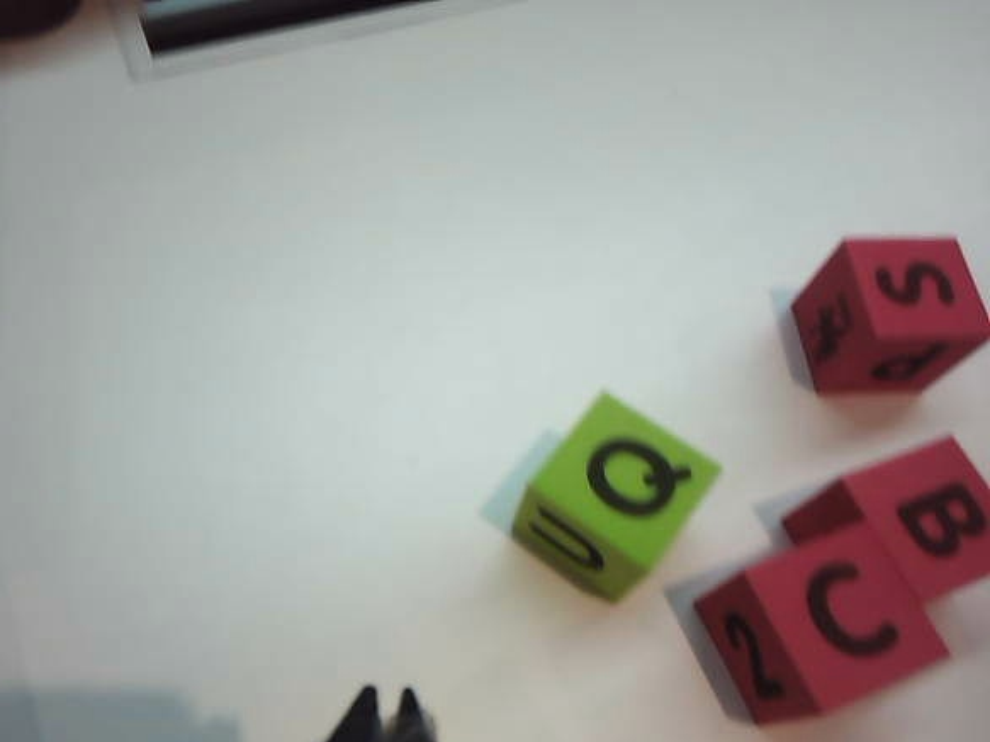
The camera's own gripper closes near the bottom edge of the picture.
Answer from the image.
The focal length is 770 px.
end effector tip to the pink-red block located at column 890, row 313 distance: 29.1 centimetres
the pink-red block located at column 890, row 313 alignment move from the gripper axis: right 17.9 centimetres, then down 3.7 centimetres
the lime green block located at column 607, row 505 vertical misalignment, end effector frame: down 7.8 centimetres
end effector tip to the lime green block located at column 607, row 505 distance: 18.1 centimetres
